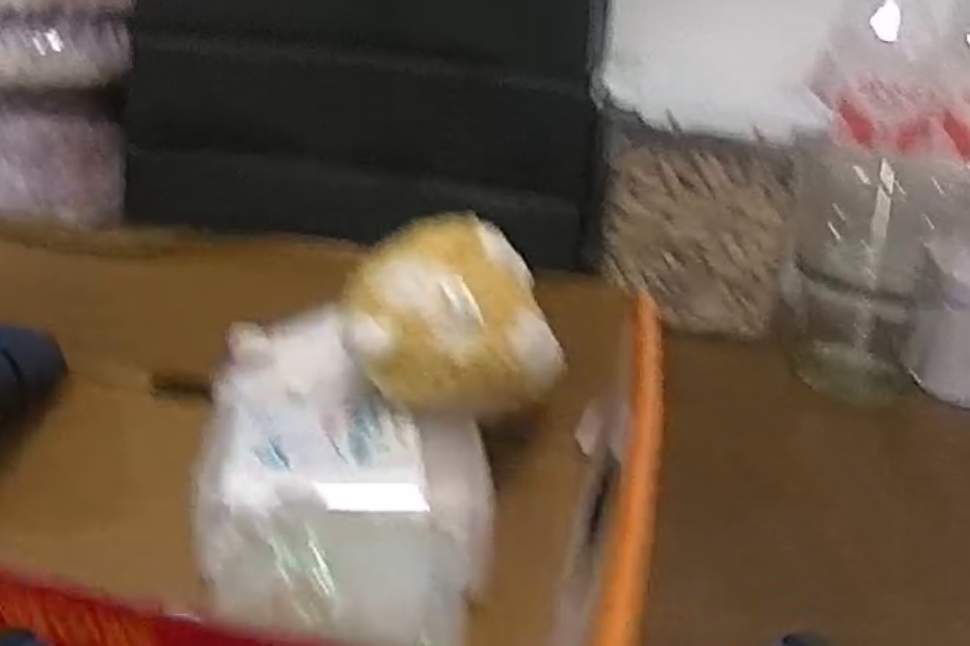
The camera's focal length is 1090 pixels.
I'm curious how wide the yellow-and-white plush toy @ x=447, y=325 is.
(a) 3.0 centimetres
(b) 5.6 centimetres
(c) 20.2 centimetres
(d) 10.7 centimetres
(b) 5.6 centimetres
